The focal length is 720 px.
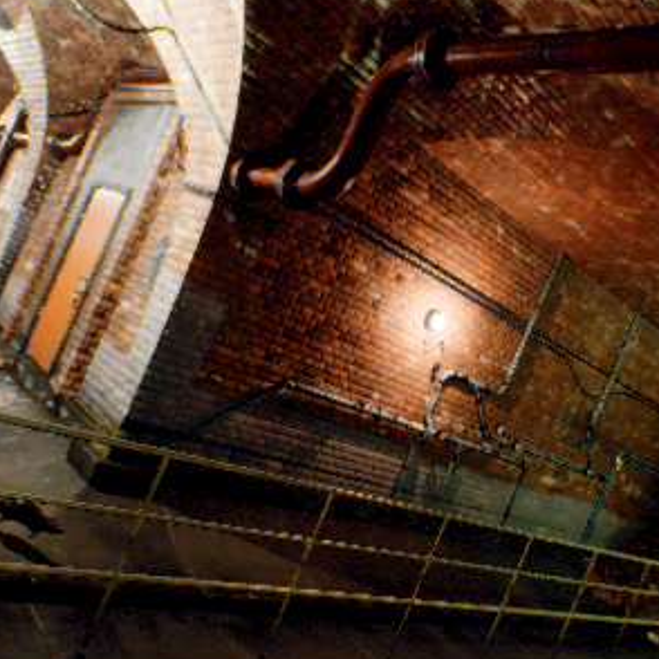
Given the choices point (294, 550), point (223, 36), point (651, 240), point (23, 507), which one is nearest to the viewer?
point (23, 507)

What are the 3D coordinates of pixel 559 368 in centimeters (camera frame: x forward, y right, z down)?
(967, 325, 56)

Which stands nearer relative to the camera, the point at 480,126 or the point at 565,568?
the point at 480,126

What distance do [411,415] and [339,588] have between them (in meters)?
2.31

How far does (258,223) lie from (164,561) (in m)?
2.89

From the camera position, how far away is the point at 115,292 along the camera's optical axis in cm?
764

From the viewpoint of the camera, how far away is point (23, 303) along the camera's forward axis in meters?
9.40

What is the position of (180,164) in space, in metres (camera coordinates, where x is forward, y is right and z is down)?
(7.16, -1.33, -1.53)

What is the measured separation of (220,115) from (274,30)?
3.01 feet

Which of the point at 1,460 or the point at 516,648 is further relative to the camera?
the point at 516,648

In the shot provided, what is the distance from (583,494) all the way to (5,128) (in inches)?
445

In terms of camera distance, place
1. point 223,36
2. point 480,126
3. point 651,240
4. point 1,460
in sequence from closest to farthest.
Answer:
point 223,36
point 480,126
point 1,460
point 651,240

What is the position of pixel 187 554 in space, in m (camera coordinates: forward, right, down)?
(6.07, -1.12, 1.87)

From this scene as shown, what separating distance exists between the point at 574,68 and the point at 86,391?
5627 millimetres

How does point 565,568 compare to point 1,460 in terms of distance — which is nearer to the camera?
point 1,460

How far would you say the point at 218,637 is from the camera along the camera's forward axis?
17.0ft

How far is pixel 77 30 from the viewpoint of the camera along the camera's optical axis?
942cm

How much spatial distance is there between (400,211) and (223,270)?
2135 millimetres

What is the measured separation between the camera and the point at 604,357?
1021 cm

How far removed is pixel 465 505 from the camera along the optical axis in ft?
30.2

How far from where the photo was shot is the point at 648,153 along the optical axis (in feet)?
19.1

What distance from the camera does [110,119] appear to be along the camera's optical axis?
945cm

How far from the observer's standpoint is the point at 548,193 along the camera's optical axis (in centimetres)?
760
